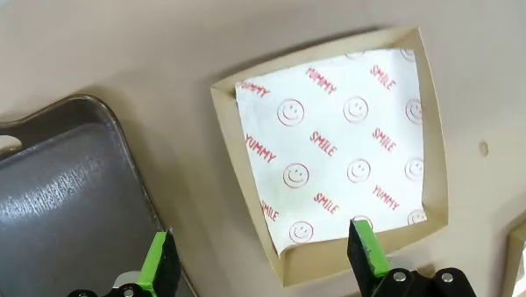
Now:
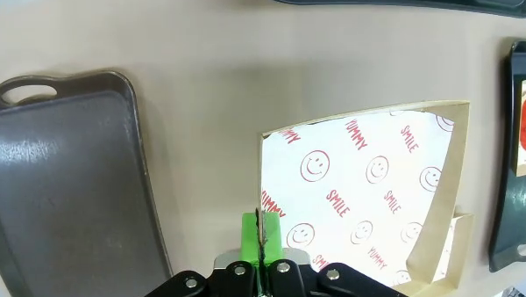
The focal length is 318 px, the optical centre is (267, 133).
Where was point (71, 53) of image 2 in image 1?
[27, 81]
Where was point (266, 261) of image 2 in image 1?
on the gripper
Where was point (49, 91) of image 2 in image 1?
[11, 142]
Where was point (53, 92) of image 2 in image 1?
[17, 142]
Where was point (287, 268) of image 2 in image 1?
on the gripper
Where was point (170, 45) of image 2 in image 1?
[159, 33]
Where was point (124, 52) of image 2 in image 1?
[96, 61]
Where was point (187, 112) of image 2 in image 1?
[207, 129]
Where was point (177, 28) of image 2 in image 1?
[165, 6]
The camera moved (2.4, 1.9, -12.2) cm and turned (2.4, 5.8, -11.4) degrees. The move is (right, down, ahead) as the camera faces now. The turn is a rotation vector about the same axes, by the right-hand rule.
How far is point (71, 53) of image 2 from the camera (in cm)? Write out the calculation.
In image 1: (27, 81)
Lens distortion: too large to triangulate
Depth by eye ≈ 30.2 cm
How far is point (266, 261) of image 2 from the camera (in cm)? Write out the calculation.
In image 1: it moves with the camera, so can't triangulate
Depth by eye ≈ 10.8 cm
